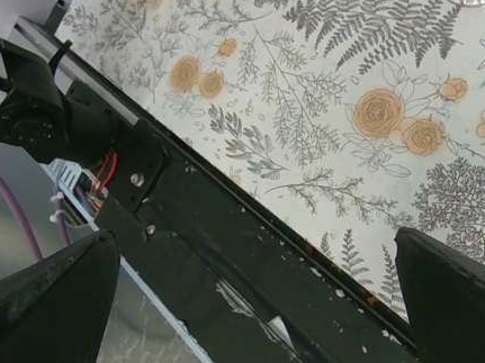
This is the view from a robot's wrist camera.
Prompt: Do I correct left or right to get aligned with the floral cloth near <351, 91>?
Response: right

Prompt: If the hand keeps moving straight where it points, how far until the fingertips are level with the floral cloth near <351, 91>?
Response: 22.5 cm

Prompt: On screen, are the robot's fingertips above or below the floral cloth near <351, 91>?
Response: below

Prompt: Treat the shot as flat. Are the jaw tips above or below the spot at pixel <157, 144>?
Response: below

